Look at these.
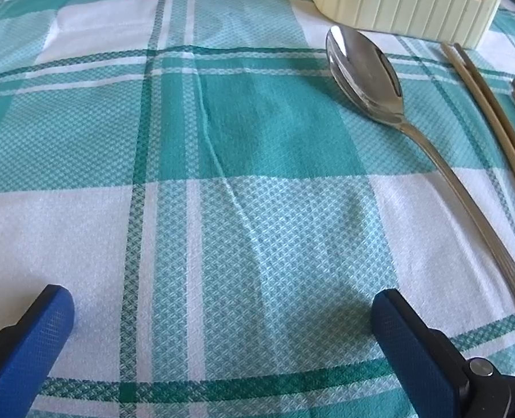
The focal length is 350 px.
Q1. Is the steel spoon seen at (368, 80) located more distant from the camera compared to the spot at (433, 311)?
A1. Yes

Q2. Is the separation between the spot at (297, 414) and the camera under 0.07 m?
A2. No

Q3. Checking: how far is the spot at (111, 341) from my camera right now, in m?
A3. 0.100

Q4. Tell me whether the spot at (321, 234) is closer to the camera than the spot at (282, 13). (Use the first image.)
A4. Yes

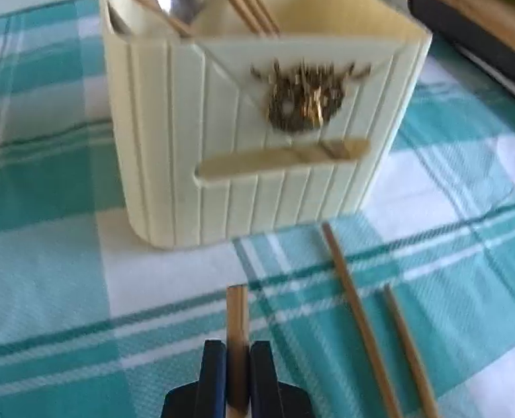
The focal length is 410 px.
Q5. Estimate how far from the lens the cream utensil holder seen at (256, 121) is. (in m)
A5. 0.181

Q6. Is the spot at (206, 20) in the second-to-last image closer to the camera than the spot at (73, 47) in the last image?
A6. Yes

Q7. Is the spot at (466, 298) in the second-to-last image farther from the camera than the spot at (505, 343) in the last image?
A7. No

